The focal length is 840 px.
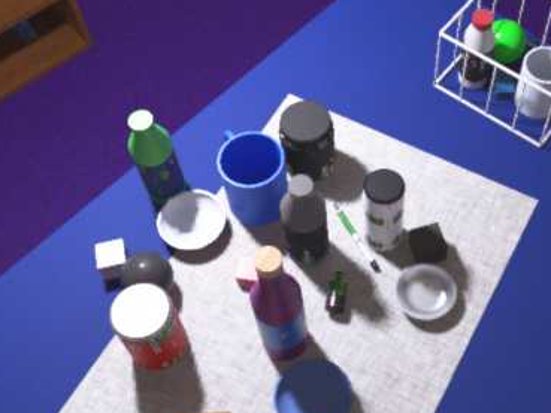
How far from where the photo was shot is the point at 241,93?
1292 mm

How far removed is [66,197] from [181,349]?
1218 millimetres

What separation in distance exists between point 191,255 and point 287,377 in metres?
0.226

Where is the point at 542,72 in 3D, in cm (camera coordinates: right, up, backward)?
(40.1, 20.2, -122.3)

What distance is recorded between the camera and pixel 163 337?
3.294 ft

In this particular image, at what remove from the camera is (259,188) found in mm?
1086

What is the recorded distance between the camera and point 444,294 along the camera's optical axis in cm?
108.5

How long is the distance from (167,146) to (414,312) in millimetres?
388

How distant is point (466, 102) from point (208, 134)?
391 mm

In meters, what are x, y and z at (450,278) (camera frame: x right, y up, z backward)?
(0.229, -0.094, -1.081)

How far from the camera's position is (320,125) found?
1.119 m

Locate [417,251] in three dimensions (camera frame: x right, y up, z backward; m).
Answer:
(0.186, -0.059, -1.088)

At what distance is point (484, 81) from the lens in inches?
49.20

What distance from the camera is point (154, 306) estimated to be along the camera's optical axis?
1.002 metres

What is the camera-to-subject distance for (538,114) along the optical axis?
1.209 meters

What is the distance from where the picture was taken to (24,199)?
2203mm
